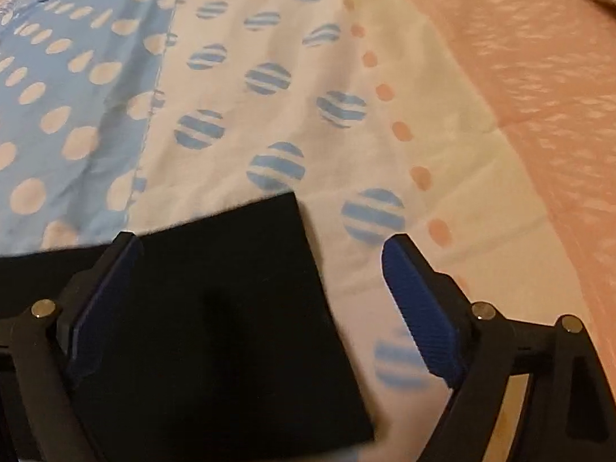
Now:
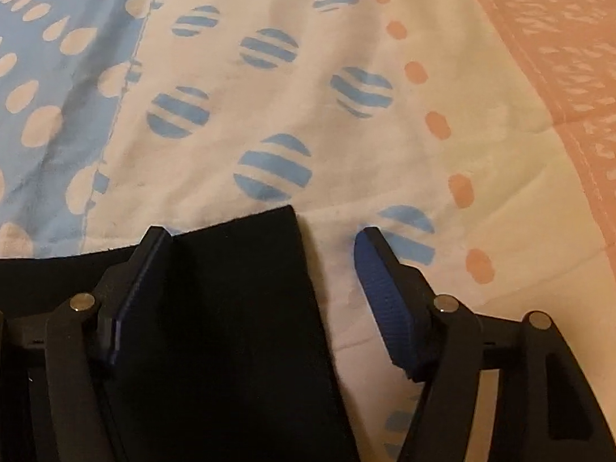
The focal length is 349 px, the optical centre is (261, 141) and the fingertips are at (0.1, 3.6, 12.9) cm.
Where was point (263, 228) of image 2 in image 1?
[271, 208]
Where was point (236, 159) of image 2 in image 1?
[248, 161]
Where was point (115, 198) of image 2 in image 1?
[152, 195]
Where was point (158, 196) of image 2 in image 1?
[187, 191]
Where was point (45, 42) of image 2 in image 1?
[71, 73]
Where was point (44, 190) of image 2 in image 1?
[86, 194]
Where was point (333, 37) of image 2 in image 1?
[319, 68]
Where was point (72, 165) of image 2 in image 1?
[111, 173]
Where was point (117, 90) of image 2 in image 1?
[144, 114]
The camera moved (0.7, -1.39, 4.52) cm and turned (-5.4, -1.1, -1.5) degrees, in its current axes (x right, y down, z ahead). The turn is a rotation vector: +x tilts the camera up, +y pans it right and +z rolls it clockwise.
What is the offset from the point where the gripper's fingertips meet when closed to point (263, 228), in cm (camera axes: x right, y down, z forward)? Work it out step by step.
Same point in image 1: (271, 208)
Lens distortion: small
Without the rotation = (271, 208) rotated by (5.4, 1.1, 1.5) degrees = (276, 175)
Disparity in y = 175 − 228 = -53 px
Pixels from centre = 175 − 141 = 34 px
Depth = (focal length × move down − pixels from centre × move ahead) ÷ disparity = (349 × (-1.39) − 34 × 4.52) ÷ (-53) = (-485.11 − 153.68) ÷ (-53) = -638.79 ÷ (-53) = 12.1 cm
Right of the camera = (x − centre x) × depth ÷ focal length = (263 − 261) × 12.1 ÷ 349 = 0.1 cm
Down from the camera = (y − centre y) × depth ÷ focal length = (228 − 141) × 12.1 ÷ 349 = 3.0 cm
Offset = (right, down, depth) − fingertips = (0.1, 3.0, 12.1) − (0.1, 3.6, 12.9) = (0.0, -0.6, -0.8) cm
Between the fingers? yes
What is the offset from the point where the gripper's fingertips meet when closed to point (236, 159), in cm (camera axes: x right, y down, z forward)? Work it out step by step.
Same point in image 1: (248, 161)
Lens distortion: small
Without the rotation = (248, 161) rotated by (5.4, 1.1, 1.5) degrees = (255, 128)
Disparity in y = 128 − 159 = -31 px
Pixels from centre = 128 − 141 = -13 px
Depth = (focal length × move down − pixels from centre × move ahead) ÷ disparity = (349 × (-1.39) − (-13) × 4.52) ÷ (-31) = (-485.11 − (-58.76)) ÷ (-31) = -426.35 ÷ (-31) = 13.8 cm
Right of the camera = (x − centre x) × depth ÷ focal length = (236 − 261) × 13.8 ÷ 349 = -1.0 cm
Down from the camera = (y − centre y) × depth ÷ focal length = (159 − 141) × 13.8 ÷ 349 = 0.7 cm
Offset = (right, down, depth) − fingertips = (-1.0, 0.7, 13.8) − (0.1, 3.6, 12.9) = (-1.1, -2.9, 0.9) cm
Between the fingers? no
